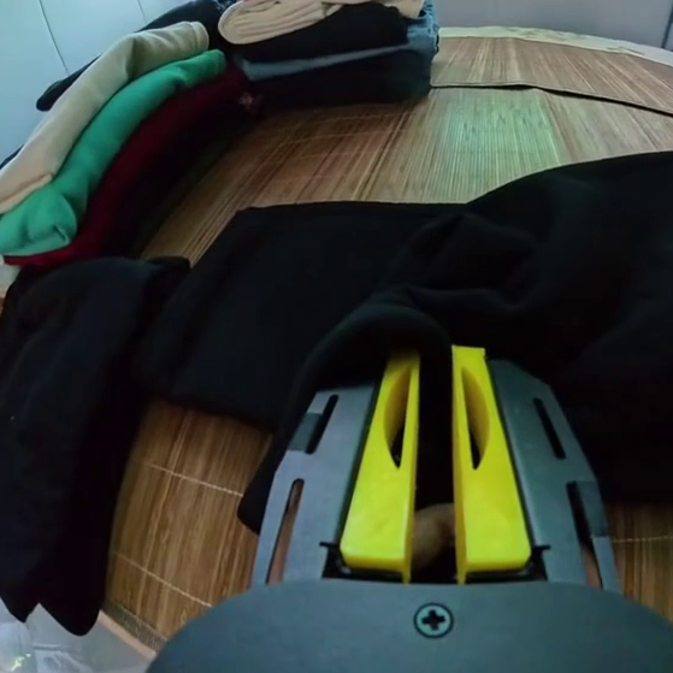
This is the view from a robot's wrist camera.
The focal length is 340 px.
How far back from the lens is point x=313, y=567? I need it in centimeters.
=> Point x=313, y=567 sits about 5.8 centimeters away.
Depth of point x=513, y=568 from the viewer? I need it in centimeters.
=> Depth: 5.0 centimeters.
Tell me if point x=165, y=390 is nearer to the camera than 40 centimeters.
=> yes
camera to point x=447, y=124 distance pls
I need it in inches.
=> Roughly 14.3 inches from the viewpoint.
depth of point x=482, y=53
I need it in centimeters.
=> Maybe 58.4 centimeters.
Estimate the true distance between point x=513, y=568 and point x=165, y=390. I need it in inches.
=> The distance is about 8.4 inches.
